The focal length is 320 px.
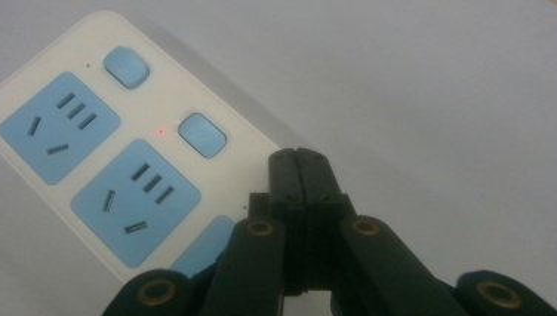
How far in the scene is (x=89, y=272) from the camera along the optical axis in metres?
0.132

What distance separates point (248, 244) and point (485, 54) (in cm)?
17.2

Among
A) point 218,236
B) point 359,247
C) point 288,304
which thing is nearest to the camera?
point 359,247

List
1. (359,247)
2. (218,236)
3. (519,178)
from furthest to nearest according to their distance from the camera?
(519,178), (218,236), (359,247)

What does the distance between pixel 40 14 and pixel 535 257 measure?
267mm

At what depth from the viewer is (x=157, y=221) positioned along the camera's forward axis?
0.360ft

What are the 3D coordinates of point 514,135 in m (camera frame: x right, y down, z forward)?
(0.116, -0.011, 0.161)

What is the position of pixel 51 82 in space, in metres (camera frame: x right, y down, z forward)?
(-0.089, -0.030, 0.121)

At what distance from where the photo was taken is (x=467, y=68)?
169mm

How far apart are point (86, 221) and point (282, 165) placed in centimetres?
7.0

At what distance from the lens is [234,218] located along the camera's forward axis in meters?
0.112

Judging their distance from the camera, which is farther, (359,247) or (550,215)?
(550,215)

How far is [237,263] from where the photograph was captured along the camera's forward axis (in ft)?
0.201

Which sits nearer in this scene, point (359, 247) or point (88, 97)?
point (359, 247)

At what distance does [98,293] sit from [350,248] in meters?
0.115

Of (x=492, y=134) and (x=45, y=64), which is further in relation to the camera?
(x=492, y=134)

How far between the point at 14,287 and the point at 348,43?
189 millimetres

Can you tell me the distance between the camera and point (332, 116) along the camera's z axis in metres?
0.158

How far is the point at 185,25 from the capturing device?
0.166 m

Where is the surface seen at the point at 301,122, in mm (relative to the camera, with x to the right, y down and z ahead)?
(11, -17, 156)

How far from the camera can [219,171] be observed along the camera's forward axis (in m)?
0.116

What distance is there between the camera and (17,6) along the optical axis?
0.533 ft

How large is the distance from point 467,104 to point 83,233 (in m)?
0.179
